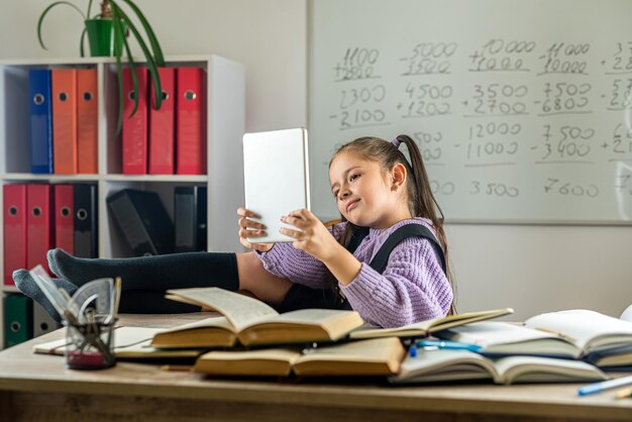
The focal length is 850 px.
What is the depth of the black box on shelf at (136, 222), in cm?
302.3
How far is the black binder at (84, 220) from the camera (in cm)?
305.3
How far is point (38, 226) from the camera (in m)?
3.086
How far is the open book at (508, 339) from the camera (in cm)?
122.2
